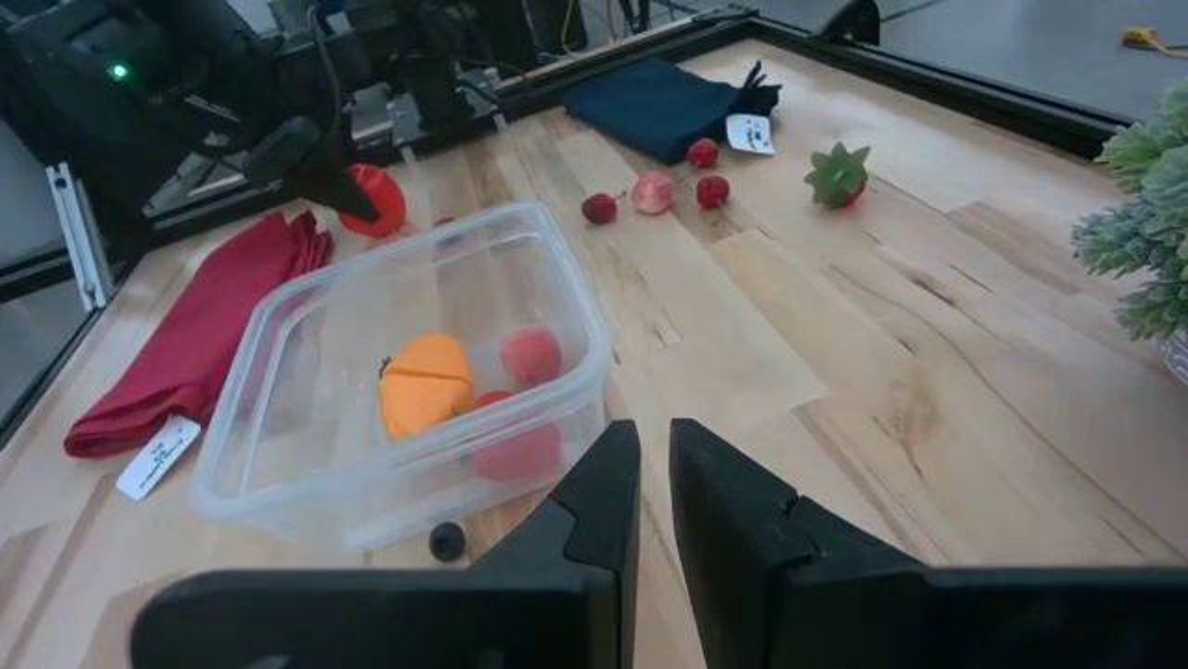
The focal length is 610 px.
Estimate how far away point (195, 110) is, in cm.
42.7
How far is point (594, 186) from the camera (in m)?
0.501
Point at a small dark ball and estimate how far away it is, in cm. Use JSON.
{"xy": [448, 537], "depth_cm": 25.4}
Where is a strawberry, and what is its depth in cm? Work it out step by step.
Position in the image: (836, 177)
Opposite edges: (832, 207), (839, 143)
Size in pixels = √((839 - 832)² + (207 - 143)²) = 64 px
Physical size ≈ 3.9 cm
Depth = focal length × physical size / size in pixels = 610 × 3.9 / 64 = 37.2 cm
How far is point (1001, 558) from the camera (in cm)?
20.2
